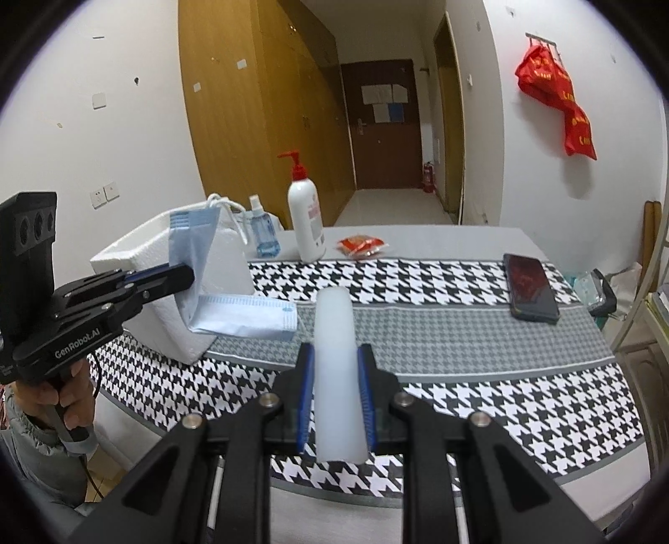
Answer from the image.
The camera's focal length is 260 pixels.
The distance from the white foam cylinder located at 337,356 to the mask located at 195,234 is 12.9 centimeters.
In camera coordinates, the white foam cylinder located at 337,356 has a depth of 11.9 centimeters.
The houndstooth tablecloth located at 459,315 sits 30.0 centimeters from the camera.
